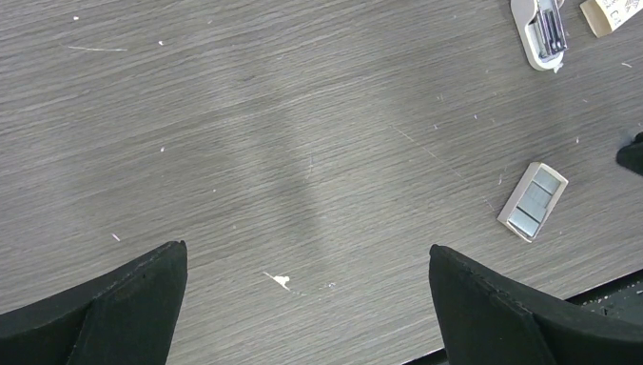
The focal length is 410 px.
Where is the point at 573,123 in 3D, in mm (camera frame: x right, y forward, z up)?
(208, 344, 49)

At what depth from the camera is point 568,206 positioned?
346mm

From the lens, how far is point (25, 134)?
0.270 metres

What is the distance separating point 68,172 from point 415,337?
28.5 cm

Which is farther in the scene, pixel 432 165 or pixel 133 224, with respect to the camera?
pixel 432 165

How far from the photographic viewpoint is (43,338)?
0.224 ft

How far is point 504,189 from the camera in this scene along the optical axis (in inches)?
13.18

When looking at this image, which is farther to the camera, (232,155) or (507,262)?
(507,262)

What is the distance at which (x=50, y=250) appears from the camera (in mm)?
275

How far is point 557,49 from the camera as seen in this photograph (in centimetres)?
32.2

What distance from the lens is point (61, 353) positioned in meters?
0.073

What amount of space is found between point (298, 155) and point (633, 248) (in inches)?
12.08

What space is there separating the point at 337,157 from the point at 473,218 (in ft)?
0.400

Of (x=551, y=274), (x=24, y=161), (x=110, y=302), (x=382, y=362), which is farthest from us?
(x=551, y=274)

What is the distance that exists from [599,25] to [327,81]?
225 millimetres

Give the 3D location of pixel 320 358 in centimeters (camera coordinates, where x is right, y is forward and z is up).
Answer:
(-0.1, 31.3, -13.7)

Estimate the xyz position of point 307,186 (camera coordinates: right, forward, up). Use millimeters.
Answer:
(-10, 306, -3)

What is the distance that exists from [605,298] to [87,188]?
428mm

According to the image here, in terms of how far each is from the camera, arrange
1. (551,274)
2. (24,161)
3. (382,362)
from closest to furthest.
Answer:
1. (24,161)
2. (382,362)
3. (551,274)

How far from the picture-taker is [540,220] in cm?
32.8

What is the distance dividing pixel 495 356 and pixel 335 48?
0.836 feet

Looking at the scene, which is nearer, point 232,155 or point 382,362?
point 232,155

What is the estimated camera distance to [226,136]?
0.294m
